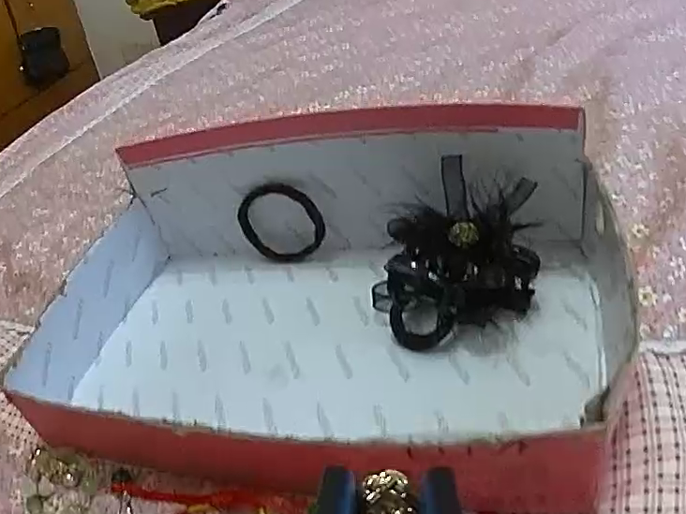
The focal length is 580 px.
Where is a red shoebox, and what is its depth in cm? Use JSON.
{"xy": [191, 355], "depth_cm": 29.4}
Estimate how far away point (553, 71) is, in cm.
50.1
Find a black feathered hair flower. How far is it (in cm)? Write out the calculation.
Pixel: (462, 267)
Edges: (397, 244), (535, 276)
Size in the image = √((535 - 397)² + (276 - 244)²) = 142 px
Real size ≈ 6.7 cm
Depth = focal length × real size / size in the image = 580 × 6.7 / 142 = 27.4 cm
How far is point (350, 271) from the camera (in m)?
0.319
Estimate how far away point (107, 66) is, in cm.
223.8
